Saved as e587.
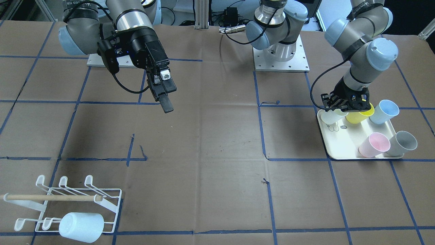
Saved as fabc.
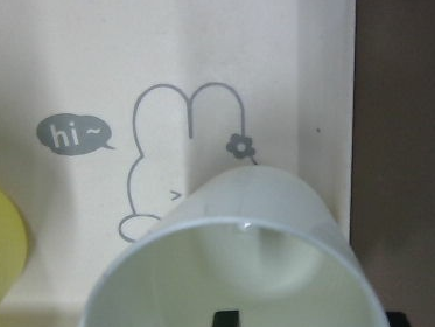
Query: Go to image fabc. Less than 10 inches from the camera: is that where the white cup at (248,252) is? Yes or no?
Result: yes
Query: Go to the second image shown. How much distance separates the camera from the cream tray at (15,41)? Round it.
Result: about 8 inches
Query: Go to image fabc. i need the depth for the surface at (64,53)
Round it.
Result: about 8 inches
